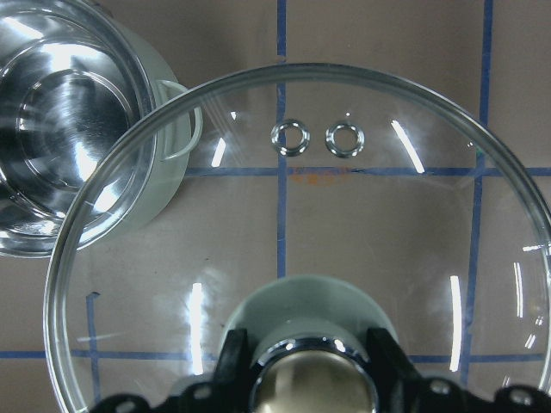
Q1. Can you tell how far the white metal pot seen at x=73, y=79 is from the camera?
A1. around 42.6 centimeters

